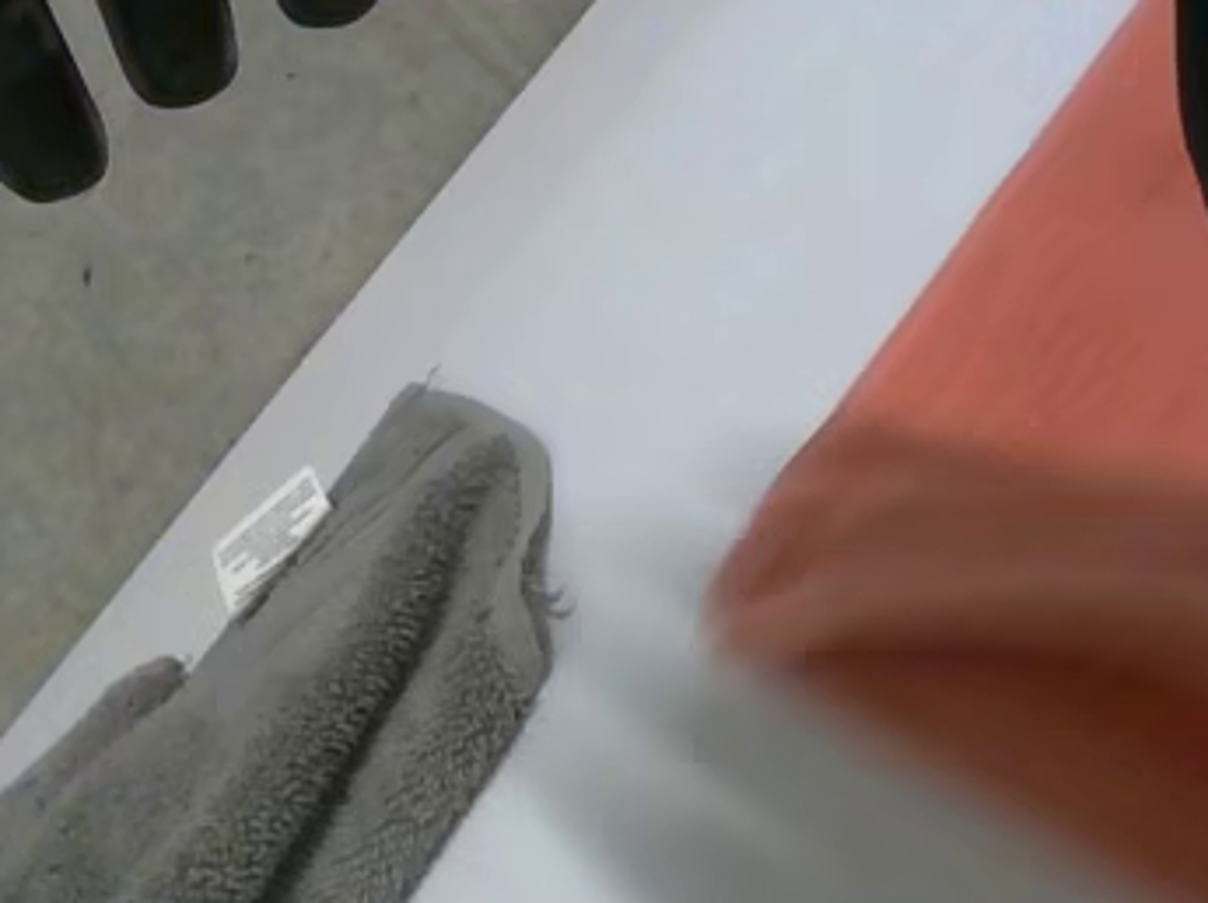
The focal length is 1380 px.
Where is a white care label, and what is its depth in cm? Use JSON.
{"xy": [274, 533], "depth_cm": 42.2}
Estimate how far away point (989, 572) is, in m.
0.213
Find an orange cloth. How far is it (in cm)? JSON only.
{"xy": [1027, 554], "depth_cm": 21.0}
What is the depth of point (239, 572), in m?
0.424
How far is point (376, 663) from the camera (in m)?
0.305
